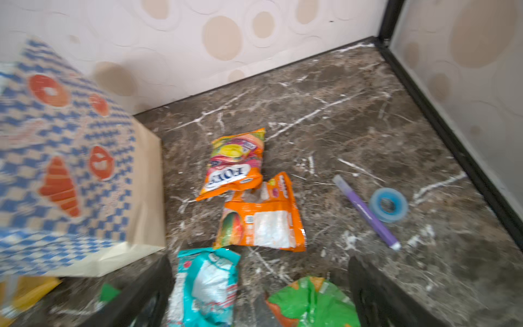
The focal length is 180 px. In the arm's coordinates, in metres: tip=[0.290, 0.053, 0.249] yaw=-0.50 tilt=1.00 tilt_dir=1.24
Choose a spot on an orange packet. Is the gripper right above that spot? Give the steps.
Orange packet: pixel (235, 162)
Where the gripper would land: (298, 271)
Offset right in the image ≈ -0.110 m
Offset up in the image ≈ 0.183 m
Image right, in the arm's axes = (cos(yaw), sin(yaw)) = (cos(-0.50), sin(-0.50)) = (0.878, -0.479)
Image up, in the arm's axes = (-sin(yaw), cos(yaw)) = (0.479, 0.878)
Move = offset right · image right + offset up · image up = -0.110 · (0.878, -0.479) + 0.183 · (0.479, 0.878) = (-0.009, 0.213) m
New position = tip + move = (0.290, 0.053) + (-0.009, 0.213) = (0.281, 0.266) m
Distance to move = √((-0.009)² + 0.213²) = 0.213 m
Lined up (within 0.02 m)? 0.213 ≥ 0.02, so no
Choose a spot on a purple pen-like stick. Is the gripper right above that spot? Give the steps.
Purple pen-like stick: pixel (391, 241)
Where the gripper would land: (298, 271)
Offset right in the image ≈ 0.142 m
Offset up in the image ≈ 0.038 m
Image right, in the arm's axes = (cos(yaw), sin(yaw)) = (cos(-0.50), sin(-0.50)) = (0.878, -0.479)
Image up, in the arm's axes = (-sin(yaw), cos(yaw)) = (0.479, 0.878)
Move = offset right · image right + offset up · image up = 0.142 · (0.878, -0.479) + 0.038 · (0.479, 0.878) = (0.143, -0.035) m
New position = tip + move = (0.290, 0.053) + (0.143, -0.035) = (0.433, 0.018) m
Distance to move = √(0.143² + (-0.035)²) = 0.147 m
Lined up (within 0.02 m)? 0.147 ≥ 0.02, so no
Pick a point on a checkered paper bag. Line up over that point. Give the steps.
Checkered paper bag: pixel (82, 190)
Where the gripper would land: (298, 271)
Offset right in the image ≈ -0.271 m
Offset up in the image ≈ 0.087 m
Image right, in the arm's axes = (cos(yaw), sin(yaw)) = (cos(-0.50), sin(-0.50)) = (0.878, -0.479)
Image up, in the arm's axes = (-sin(yaw), cos(yaw)) = (0.479, 0.878)
Move = offset right · image right + offset up · image up = -0.271 · (0.878, -0.479) + 0.087 · (0.479, 0.878) = (-0.196, 0.206) m
New position = tip + move = (0.290, 0.053) + (-0.196, 0.206) = (0.094, 0.259) m
Distance to move = √((-0.196)² + 0.206²) = 0.284 m
Lined up before moving (within 0.02 m)? 0.284 ≥ 0.02, so no
